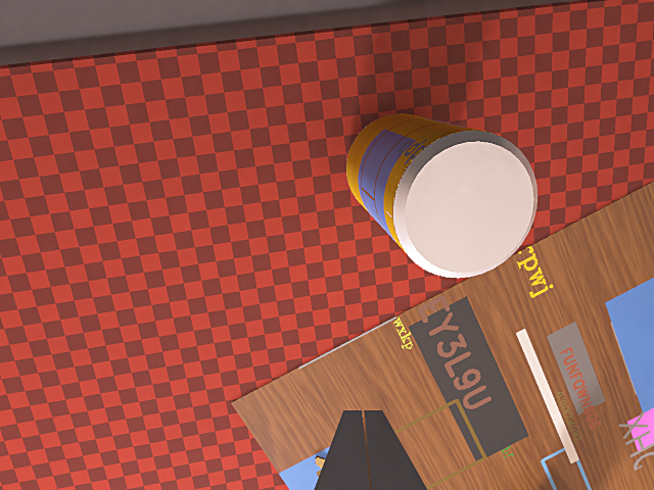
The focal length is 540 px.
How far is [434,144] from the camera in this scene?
22.6 cm

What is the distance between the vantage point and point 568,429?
0.432 m

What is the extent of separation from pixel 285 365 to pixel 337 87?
0.626 ft

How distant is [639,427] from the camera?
0.442m

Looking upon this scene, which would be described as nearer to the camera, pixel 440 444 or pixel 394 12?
pixel 394 12

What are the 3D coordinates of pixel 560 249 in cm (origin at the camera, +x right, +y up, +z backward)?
(16.5, -0.3, -38.4)

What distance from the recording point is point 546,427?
1.405 ft

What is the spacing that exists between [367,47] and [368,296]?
0.161m

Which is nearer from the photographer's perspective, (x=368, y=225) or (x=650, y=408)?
(x=368, y=225)

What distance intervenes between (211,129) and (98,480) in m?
0.261

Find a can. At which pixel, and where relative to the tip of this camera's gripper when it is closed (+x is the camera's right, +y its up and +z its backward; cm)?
(444, 192), offset (4.0, 7.1, -8.3)

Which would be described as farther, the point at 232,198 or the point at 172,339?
the point at 172,339

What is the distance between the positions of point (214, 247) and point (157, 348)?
8.0cm

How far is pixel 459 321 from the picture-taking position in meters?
0.389

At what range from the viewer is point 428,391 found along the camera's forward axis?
402 mm

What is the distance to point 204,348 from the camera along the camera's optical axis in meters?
0.367

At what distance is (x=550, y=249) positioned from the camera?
0.382m

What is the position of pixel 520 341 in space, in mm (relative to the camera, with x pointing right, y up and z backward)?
(143, -71, -401)
